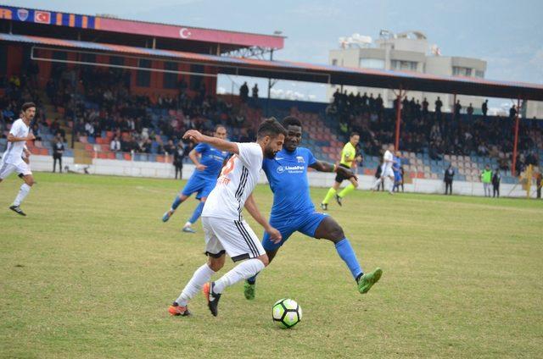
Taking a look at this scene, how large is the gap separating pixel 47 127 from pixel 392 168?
17931 mm

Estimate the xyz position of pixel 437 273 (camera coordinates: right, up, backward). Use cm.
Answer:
(258, -146, -1223)

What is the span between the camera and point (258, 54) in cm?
5059

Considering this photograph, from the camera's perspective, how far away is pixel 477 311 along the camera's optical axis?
30.3 feet

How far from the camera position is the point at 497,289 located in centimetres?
1082

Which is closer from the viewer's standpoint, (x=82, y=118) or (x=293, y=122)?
(x=293, y=122)

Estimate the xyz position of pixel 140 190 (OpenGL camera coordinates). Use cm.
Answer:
(-483, -42, -2900)

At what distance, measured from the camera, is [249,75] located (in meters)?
48.4

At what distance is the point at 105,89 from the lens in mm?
45094

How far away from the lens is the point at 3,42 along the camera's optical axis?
38.8m

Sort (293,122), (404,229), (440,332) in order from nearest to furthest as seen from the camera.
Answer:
1. (440,332)
2. (293,122)
3. (404,229)

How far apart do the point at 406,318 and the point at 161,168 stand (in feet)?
109

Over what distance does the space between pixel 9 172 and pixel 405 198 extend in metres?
21.3

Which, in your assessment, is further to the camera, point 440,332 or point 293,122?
point 293,122

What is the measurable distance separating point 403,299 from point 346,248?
3.49 feet

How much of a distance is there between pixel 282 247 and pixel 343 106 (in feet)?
123

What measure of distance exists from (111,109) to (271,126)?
3734cm

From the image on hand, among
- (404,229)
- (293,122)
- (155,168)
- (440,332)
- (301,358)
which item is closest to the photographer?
(301,358)

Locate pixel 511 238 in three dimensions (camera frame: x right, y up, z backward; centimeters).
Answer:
(562, -138, -1845)

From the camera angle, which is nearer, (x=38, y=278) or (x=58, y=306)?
(x=58, y=306)

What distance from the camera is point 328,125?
5088 centimetres

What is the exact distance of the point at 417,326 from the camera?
27.1 ft

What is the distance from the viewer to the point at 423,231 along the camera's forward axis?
19.2 metres
